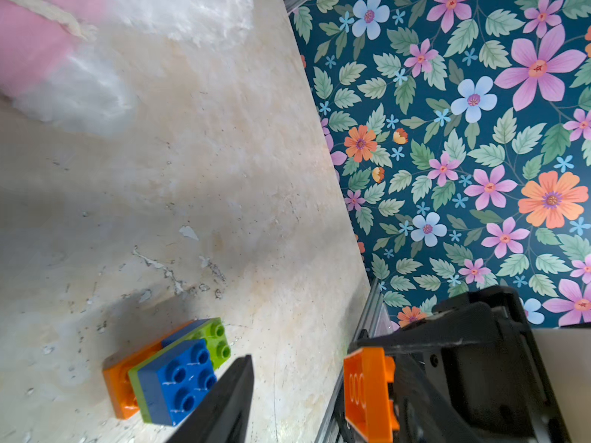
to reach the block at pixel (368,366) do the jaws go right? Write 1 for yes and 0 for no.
1
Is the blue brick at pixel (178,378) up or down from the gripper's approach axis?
Down.
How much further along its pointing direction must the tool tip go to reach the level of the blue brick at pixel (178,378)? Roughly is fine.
Roughly 3 centimeters.
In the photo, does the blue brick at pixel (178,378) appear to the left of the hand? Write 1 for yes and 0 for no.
1
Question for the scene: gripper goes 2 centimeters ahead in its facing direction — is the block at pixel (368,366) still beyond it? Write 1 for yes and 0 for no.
0
